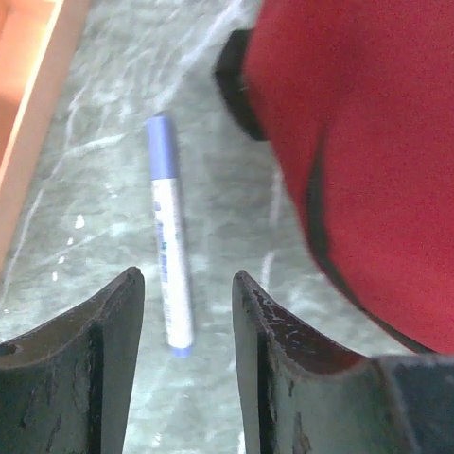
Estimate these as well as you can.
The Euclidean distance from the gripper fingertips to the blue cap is 8.1 cm.
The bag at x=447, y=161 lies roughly 12.5 cm from the fingertips.
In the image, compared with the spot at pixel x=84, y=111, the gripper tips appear lower.
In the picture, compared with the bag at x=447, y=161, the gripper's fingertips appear lower.
